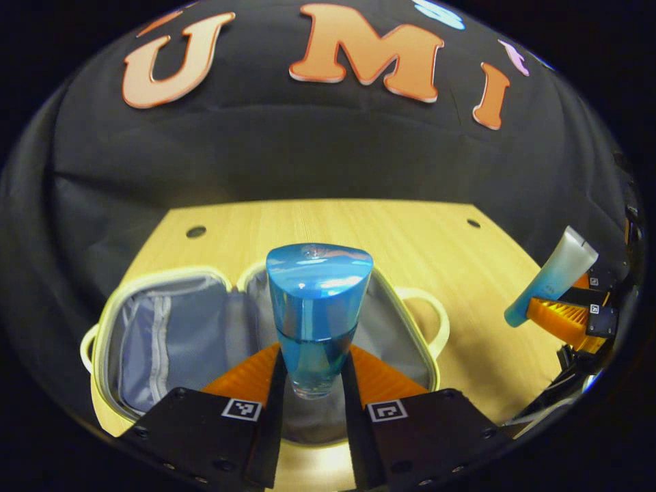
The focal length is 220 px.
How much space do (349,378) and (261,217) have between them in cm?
52.1

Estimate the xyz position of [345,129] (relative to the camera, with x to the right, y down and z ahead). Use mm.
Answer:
(48, -330, 474)

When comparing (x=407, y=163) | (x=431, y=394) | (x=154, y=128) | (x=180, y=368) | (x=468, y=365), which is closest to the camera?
(x=431, y=394)

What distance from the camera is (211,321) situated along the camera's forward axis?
238 mm

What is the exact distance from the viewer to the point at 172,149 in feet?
1.363

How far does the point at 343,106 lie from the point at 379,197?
34.6 cm

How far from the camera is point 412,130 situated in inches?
19.43

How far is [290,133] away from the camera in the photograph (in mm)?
460

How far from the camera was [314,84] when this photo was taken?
36.4cm

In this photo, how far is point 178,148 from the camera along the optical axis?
418mm

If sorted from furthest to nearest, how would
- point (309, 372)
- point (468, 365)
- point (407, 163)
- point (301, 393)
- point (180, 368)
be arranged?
point (407, 163) > point (468, 365) > point (180, 368) > point (301, 393) > point (309, 372)

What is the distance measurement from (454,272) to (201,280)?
1.701 feet

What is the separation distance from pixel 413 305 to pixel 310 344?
296mm

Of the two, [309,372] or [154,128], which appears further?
[154,128]

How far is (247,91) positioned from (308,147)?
0.229 meters

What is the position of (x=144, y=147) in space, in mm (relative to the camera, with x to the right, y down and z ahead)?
(-492, -311, 376)

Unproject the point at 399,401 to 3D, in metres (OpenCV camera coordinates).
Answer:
(0.030, 0.070, 0.063)

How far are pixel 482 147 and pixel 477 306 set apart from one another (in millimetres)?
582

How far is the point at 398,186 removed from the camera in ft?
2.147

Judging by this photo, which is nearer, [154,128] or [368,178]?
[154,128]

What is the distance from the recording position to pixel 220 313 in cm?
24.7

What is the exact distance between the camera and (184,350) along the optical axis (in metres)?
0.200

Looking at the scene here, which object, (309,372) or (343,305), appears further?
(309,372)
